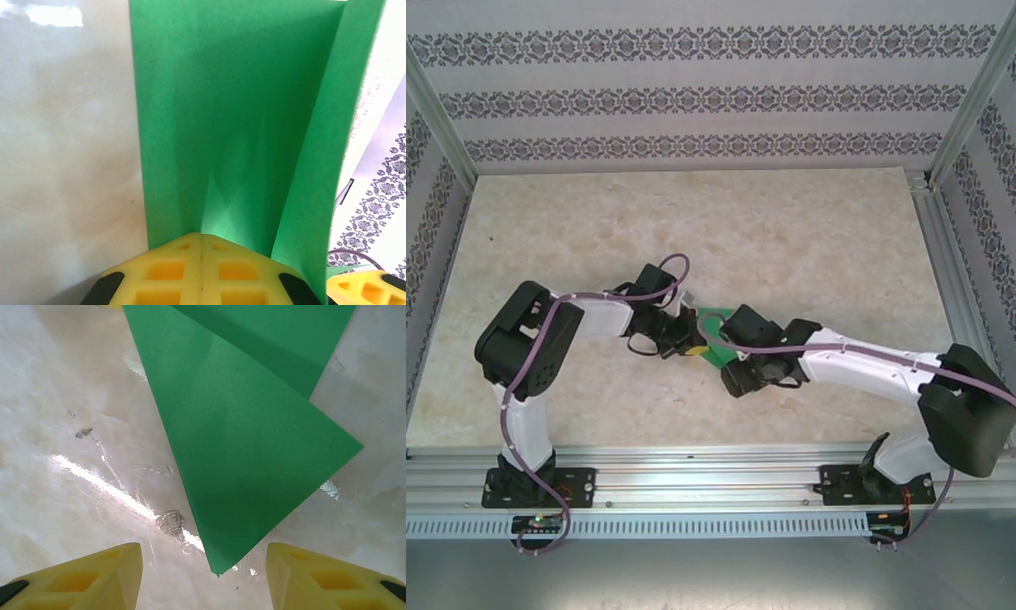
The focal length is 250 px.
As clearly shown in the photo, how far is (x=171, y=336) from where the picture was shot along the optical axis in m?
0.12

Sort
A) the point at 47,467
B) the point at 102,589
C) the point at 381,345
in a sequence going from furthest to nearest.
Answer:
the point at 47,467
the point at 381,345
the point at 102,589

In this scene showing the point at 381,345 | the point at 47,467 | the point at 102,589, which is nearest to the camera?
the point at 102,589

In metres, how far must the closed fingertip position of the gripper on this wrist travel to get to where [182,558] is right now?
0.05

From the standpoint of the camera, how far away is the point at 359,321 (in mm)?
116

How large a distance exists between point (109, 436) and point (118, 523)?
0.05 m

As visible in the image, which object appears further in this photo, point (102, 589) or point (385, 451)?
point (385, 451)

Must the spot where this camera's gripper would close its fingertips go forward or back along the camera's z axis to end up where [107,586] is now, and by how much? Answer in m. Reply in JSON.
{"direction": "back", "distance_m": 0.030}

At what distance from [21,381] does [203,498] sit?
0.375 ft

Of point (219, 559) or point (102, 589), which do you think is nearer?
point (102, 589)

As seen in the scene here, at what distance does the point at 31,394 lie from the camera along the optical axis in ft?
0.43

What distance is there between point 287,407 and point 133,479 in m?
0.09

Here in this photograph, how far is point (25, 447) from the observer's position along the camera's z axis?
13.6 cm

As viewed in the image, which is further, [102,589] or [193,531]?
[193,531]

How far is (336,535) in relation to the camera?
13.2cm

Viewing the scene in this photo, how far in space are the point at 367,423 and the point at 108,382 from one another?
0.13 metres

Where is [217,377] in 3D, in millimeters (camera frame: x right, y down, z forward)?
(7, -39, 118)

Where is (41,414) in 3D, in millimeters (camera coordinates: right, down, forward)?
(-87, -25, 133)

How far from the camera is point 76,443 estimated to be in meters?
0.13

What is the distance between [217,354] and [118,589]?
102 millimetres

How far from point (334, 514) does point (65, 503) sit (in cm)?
14.7

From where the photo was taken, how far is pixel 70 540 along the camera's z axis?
14.3 centimetres

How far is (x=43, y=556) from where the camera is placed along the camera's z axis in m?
0.15

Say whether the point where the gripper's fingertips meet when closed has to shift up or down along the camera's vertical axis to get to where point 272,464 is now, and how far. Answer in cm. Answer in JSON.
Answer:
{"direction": "up", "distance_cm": 3.3}

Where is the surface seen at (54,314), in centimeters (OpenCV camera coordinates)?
(-7.5, -7.3, 12.5)

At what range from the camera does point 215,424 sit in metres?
0.12

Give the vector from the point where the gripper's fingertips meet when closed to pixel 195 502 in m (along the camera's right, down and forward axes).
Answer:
(-0.004, -0.014, 0.033)
